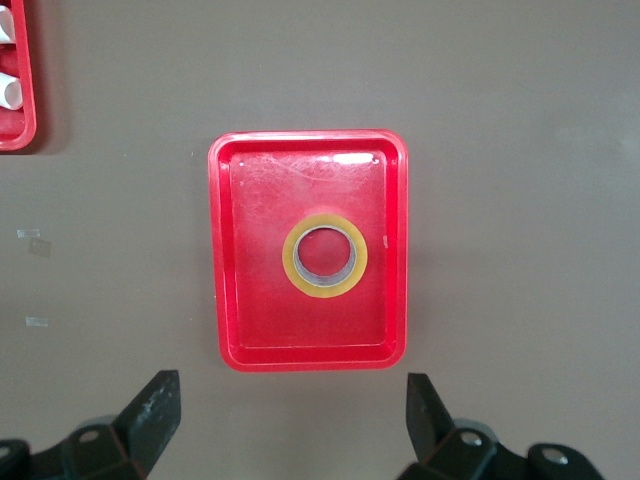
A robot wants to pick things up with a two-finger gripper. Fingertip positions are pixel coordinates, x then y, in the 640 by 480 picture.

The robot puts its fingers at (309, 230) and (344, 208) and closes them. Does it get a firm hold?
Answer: No

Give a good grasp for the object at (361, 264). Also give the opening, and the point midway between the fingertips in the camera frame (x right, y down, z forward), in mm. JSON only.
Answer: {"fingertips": [[276, 256], [305, 254]], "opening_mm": 40, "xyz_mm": [-44, 19, 538]}

